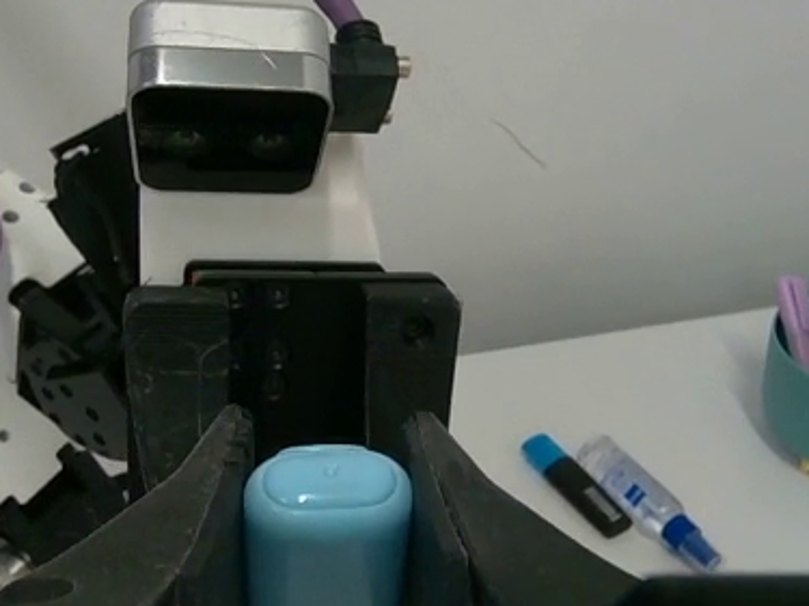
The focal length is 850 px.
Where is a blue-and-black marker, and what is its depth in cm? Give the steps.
Location: (542, 453)
Edge pixels: (528, 437), (623, 532)
Size in pixels = sqrt((623 - 528)**2 + (532 - 437)**2) = 134 px
True size ~ 10.4 cm
Distance = focal length * true size / size in pixels = 850 * 10.4 / 134 = 66.0 cm
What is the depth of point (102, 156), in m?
0.249
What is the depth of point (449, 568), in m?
0.087
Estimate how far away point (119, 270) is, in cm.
26.5
